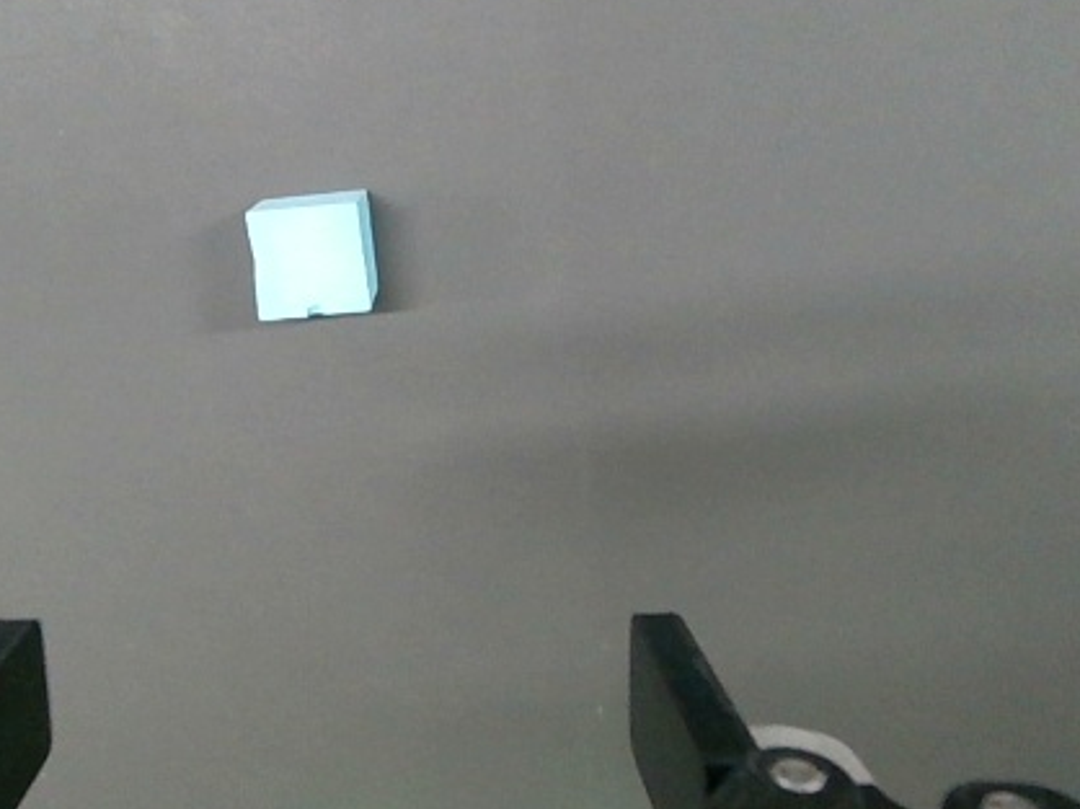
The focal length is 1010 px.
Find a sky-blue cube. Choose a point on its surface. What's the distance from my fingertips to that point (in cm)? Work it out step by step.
Where the fingertips would meet: at (343, 681), depth ≈ 16.4 cm
Sky-blue cube: at (313, 241), depth ≈ 52.9 cm
Ahead = object depth − fingertip depth = 52.9 − 16.4 = 36.5 cm
Right of the fingertips ≈ -3.8 cm
Down from the fingertips ≈ -9.5 cm
Straight-line distance = √(ahead² + right² + down²) = √(36.5² + (-3.8)² + (-9.5)²) = 37.9 cm
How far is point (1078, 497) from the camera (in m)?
0.603
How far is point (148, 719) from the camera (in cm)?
65.0
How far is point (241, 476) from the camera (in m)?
0.616
